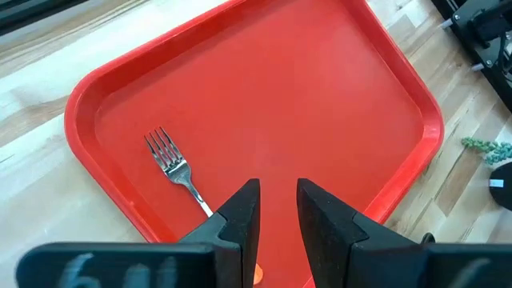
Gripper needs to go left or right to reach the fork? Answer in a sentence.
Relative to the gripper, the fork is on the left.
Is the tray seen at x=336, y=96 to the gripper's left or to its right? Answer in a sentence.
For alignment with the tray, the direction of travel is right.
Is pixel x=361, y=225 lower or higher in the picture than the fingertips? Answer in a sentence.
In the picture, pixel x=361, y=225 appears lower than the fingertips.
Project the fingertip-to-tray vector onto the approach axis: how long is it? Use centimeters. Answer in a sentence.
In the gripper's forward direction, the gap from the tips to the tray measures 28.8 cm.
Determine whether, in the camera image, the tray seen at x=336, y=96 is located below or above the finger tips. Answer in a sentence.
In the camera image, the tray seen at x=336, y=96 is above the finger tips.
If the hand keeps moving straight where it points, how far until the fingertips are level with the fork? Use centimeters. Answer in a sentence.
The fork lies ahead of the gripper tips, along the gripper axis, by 16.3 cm.
